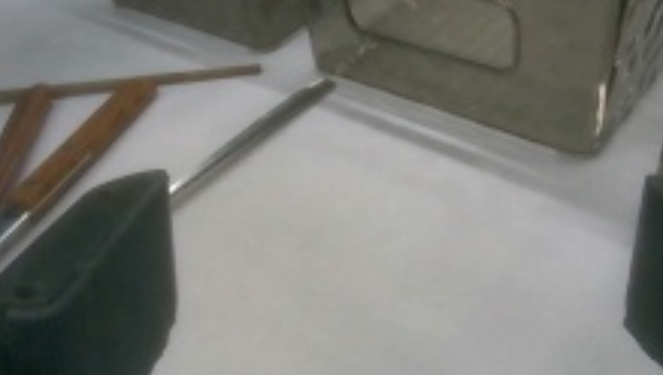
- Report the depth value at the point at (x=164, y=361). [mm] Leave out the unit.
= 219
- I want to know how far the point at (x=398, y=243) is from the camera. [mm] Leave out the unit.
= 243
- As seen in the photo, which lies farther from the camera: the point at (x=10, y=240) or the point at (x=582, y=288)?
= point at (x=10, y=240)
- Let me know the depth of the point at (x=231, y=367). [mm] Leave out the unit.
= 214
- How far off is the point at (x=125, y=43) from whoever took this picture in mm? Leave out the unit.
= 392
- Is the gap between the camera and the point at (x=10, y=119) smaller than 200 millimetres? Return a boolean.
= False
